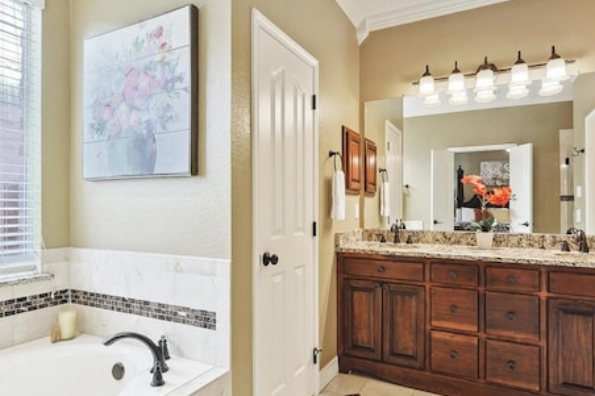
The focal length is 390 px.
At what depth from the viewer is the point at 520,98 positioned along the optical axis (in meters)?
2.88

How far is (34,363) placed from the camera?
1878 millimetres

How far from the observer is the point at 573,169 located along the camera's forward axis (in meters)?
2.76

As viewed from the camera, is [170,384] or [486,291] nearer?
[170,384]

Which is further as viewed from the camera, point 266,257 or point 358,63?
point 358,63

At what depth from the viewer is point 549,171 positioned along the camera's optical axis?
9.24 feet

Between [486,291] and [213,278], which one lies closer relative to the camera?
[213,278]

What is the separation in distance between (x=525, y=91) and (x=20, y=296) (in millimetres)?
3437

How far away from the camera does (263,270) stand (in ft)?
6.53

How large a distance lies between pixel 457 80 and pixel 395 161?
752 mm

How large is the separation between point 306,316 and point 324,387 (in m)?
0.59

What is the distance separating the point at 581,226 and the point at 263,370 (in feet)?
7.51

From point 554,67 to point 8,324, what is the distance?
11.9 feet

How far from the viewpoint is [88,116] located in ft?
7.15

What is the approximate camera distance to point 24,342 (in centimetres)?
205

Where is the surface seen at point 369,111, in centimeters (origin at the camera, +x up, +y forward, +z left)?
(73, 333, -60)

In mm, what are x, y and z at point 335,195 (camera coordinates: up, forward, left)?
(18, 2662, -252)

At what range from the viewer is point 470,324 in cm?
248

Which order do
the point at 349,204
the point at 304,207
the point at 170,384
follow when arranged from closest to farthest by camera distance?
the point at 170,384
the point at 304,207
the point at 349,204

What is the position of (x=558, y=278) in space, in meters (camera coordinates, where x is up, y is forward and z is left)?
(-0.46, 2.27, -1.49)

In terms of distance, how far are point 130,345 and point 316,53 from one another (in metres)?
2.05

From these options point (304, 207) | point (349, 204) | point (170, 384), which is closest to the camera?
point (170, 384)

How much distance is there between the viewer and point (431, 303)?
102 inches
